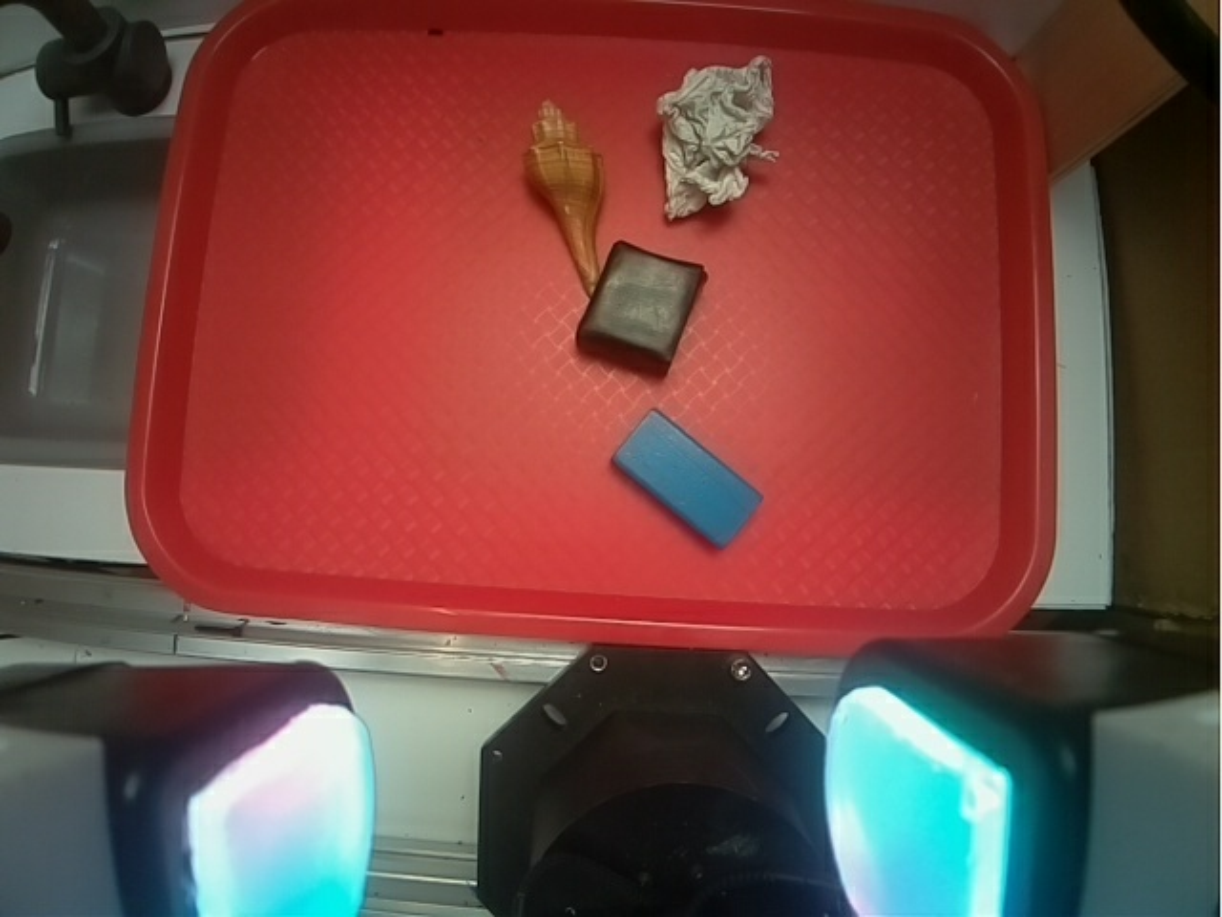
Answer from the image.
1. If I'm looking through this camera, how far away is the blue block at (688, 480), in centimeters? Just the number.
26.7
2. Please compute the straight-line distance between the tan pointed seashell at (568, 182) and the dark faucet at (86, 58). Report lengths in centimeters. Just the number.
24.5
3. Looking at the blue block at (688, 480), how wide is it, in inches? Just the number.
1.1
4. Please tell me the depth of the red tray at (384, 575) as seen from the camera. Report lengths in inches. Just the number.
11.0
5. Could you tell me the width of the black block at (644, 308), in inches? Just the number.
1.5
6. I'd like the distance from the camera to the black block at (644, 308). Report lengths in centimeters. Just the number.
26.3
